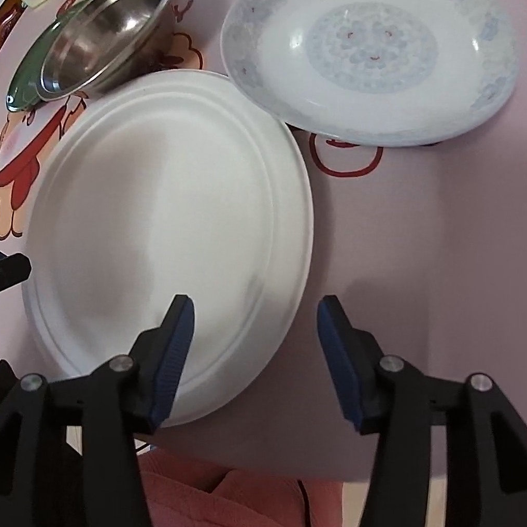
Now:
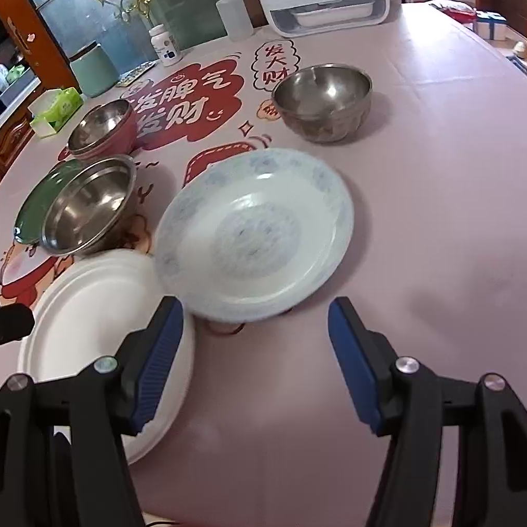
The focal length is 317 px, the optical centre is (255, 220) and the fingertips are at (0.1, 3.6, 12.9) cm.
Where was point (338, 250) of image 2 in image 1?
[501, 65]
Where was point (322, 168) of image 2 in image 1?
out of view
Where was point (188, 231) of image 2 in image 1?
[265, 35]
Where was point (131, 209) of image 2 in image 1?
[167, 27]
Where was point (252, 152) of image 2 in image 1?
out of view
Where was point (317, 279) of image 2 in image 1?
[482, 102]
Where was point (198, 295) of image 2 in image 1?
[299, 113]
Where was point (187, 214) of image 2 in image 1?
[259, 16]
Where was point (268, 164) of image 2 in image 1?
out of view
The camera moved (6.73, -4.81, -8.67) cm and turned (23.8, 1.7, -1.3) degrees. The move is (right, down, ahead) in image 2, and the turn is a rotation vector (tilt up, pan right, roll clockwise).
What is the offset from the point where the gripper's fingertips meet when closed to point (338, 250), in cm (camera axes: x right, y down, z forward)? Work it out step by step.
Same point in image 1: (501, 65)
Lens distortion: too large to triangulate
Depth by eye ≈ 22.8 cm
Right of the camera = (x - centre x) × depth / focal length = (338 - 255) × 22.8 / 317 = 6.0 cm
Down from the camera = (y - centre y) × depth / focal length = (250 - 220) × 22.8 / 317 = 2.2 cm
Offset = (right, down, depth) - fingertips = (6.0, 2.2, 22.8) - (0.1, 3.6, 12.9) = (5.9, -1.4, 9.9) cm
Between the fingers? no
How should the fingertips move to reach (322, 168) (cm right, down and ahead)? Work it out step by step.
Same point in image 1: out of view, so can't triangulate
Depth by eye ≈ 27.8 cm
Right of the camera = (x - centre x) × depth / focal length = (322 - 255) × 27.8 / 317 = 5.9 cm
Down from the camera = (y - centre y) × depth / focal length = (168 - 220) × 27.8 / 317 = -4.6 cm
Offset = (right, down, depth) - fingertips = (5.9, -4.6, 27.8) - (0.1, 3.6, 12.9) = (5.8, -8.2, 14.9) cm
Between the fingers? no
